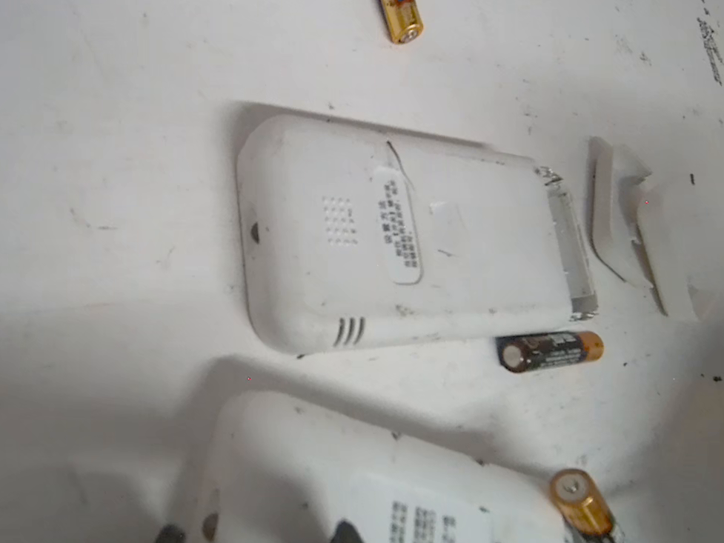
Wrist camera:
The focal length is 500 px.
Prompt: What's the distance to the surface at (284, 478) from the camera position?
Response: 97 mm

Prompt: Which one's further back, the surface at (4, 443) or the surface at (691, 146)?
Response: The surface at (691, 146)

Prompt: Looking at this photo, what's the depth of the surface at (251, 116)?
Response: 127 mm

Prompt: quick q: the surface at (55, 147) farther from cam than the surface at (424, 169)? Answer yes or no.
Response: No

